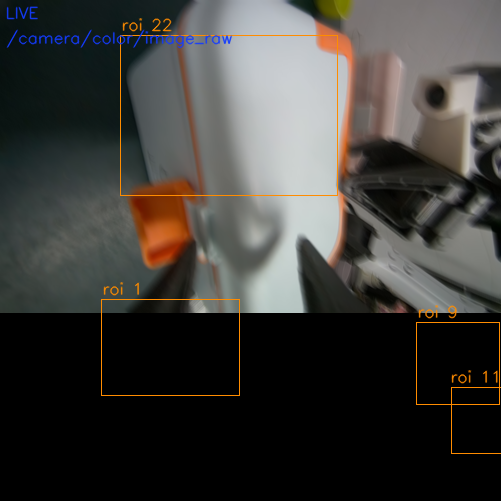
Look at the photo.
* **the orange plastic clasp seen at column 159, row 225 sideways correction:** 5 cm to the left
